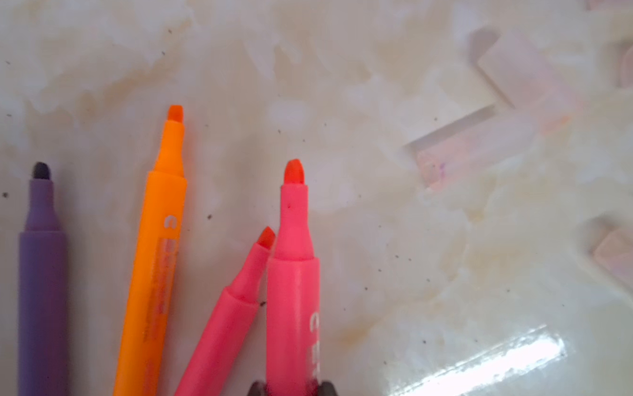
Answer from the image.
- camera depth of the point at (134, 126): 5 inches
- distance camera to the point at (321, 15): 5 inches
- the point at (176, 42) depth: 5 inches
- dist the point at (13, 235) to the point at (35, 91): 2 inches
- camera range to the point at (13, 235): 5 inches
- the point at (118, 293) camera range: 5 inches
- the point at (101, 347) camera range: 5 inches
